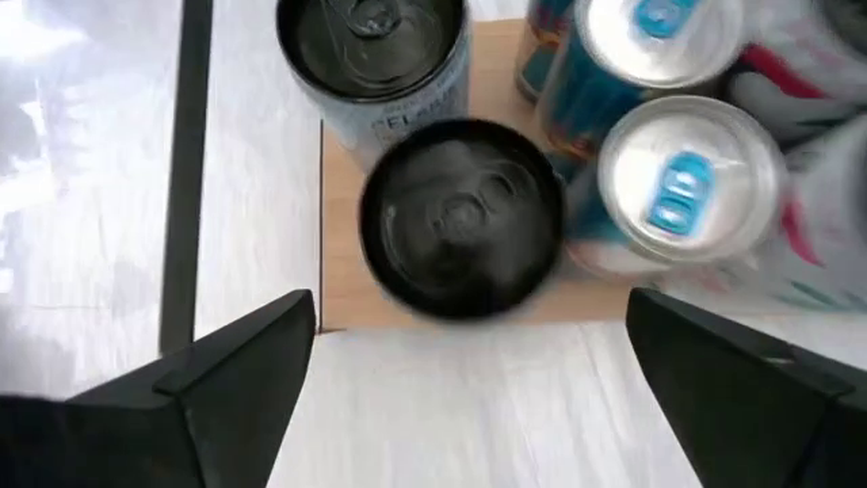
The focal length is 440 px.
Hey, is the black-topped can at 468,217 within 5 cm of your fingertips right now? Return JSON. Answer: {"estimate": true}
